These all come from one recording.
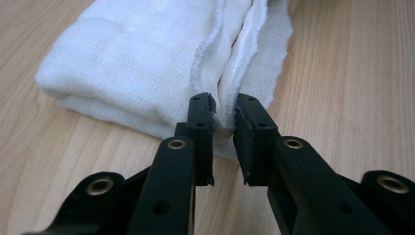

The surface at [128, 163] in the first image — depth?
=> 12.5 cm
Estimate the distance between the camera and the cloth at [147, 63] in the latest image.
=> 11.0 cm
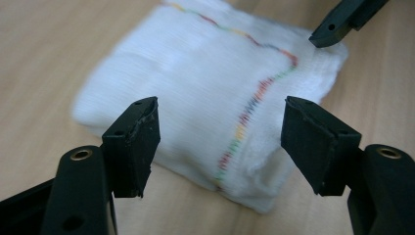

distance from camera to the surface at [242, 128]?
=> 11.5 cm
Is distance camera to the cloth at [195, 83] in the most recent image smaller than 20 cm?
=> yes
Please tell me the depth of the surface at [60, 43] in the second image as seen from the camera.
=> 19.5 cm
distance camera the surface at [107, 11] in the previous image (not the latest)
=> 12.9 cm
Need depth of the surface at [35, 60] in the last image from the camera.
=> 18.8 cm
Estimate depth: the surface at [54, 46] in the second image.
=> 19.4 cm
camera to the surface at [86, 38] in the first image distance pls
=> 11.4 cm
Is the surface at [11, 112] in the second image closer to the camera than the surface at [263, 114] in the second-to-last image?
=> no
